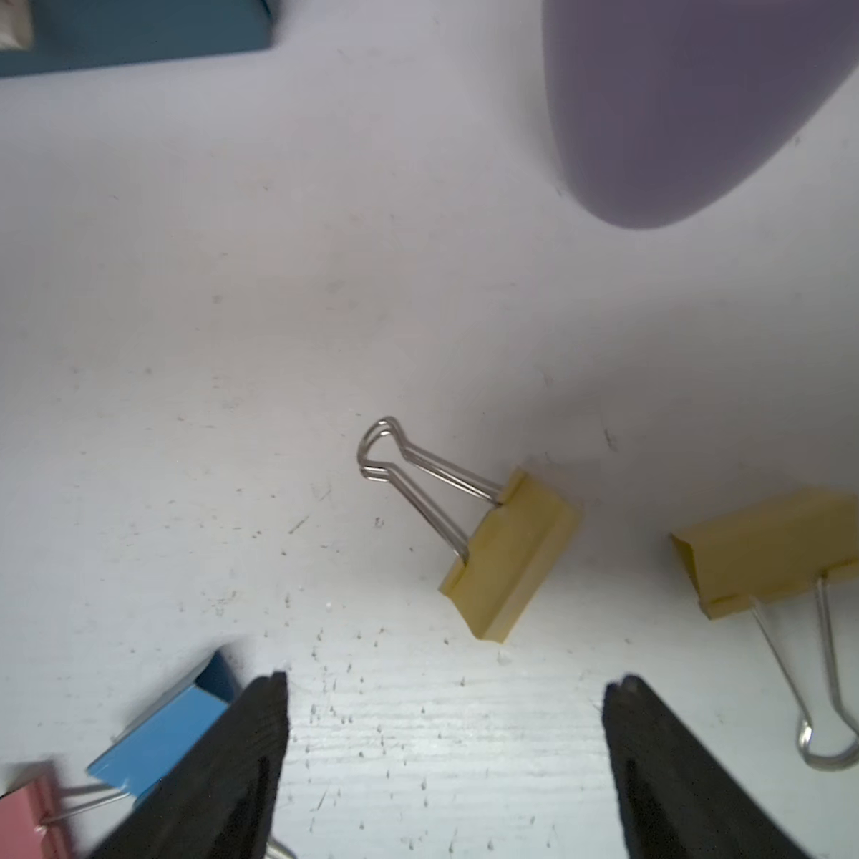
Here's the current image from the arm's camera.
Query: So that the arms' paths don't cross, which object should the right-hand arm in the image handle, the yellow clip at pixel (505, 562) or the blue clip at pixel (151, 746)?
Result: the yellow clip
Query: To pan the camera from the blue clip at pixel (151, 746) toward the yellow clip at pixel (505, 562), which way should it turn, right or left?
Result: right
